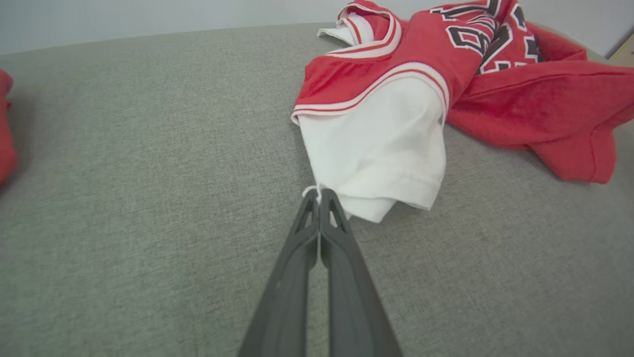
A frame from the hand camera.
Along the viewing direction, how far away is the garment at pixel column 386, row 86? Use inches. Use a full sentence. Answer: From where the picture was taken, the garment at pixel column 386, row 86 is about 5.7 in away.
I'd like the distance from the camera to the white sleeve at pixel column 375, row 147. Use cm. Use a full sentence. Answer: The camera sees the white sleeve at pixel column 375, row 147 at a depth of 12.5 cm.
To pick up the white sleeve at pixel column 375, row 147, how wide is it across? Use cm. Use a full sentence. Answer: Measured across, the white sleeve at pixel column 375, row 147 comes to 7.7 cm.
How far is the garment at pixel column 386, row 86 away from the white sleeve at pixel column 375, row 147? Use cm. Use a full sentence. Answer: The Euclidean distance from the garment at pixel column 386, row 86 to the white sleeve at pixel column 375, row 147 measures 4.5 cm.
